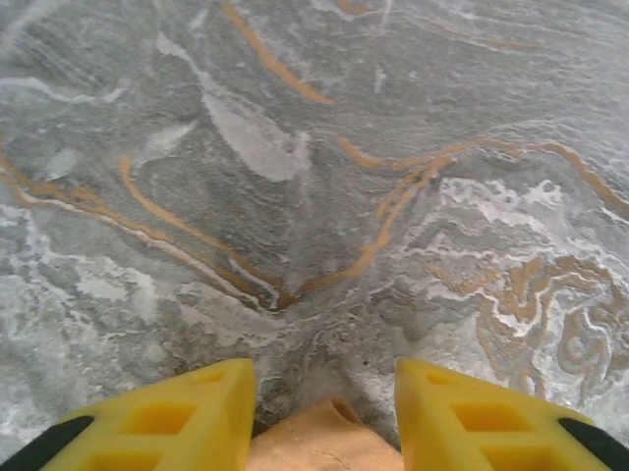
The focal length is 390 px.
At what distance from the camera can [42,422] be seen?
0.09m

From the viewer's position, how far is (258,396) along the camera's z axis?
0.308 ft

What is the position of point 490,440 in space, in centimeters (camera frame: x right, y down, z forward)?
(2.6, 3.1, 5.8)

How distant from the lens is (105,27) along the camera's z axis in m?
0.08

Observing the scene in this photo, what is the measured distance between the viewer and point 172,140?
86 mm

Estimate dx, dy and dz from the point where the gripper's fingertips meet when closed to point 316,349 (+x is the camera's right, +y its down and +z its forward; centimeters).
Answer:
(-0.2, -0.7, 0.2)

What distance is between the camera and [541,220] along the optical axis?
9.8 cm

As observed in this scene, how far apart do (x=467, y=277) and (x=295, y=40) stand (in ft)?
0.23

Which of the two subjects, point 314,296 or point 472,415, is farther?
point 314,296

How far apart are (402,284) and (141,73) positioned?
7.7cm

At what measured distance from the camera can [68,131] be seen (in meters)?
0.08

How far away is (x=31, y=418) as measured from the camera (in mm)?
88

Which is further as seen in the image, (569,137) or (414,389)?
(569,137)

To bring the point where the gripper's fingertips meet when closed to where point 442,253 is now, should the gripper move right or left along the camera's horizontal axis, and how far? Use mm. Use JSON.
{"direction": "right", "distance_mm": 29}

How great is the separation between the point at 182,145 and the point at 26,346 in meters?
0.06

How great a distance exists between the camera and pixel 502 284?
0.10 m

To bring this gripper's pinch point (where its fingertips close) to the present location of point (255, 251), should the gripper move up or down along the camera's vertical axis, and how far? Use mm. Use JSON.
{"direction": "up", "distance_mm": 31}

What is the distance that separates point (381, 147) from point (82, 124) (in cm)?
6.7

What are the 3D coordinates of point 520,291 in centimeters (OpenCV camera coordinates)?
(5.2, 1.5, 10.0)

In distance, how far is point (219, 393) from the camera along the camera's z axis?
0.07 m

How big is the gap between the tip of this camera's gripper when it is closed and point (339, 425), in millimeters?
12

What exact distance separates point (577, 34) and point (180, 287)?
0.12 m

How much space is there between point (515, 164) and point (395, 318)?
49 mm

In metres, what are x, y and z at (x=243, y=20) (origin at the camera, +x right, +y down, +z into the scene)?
(-0.017, -0.048, 0.085)
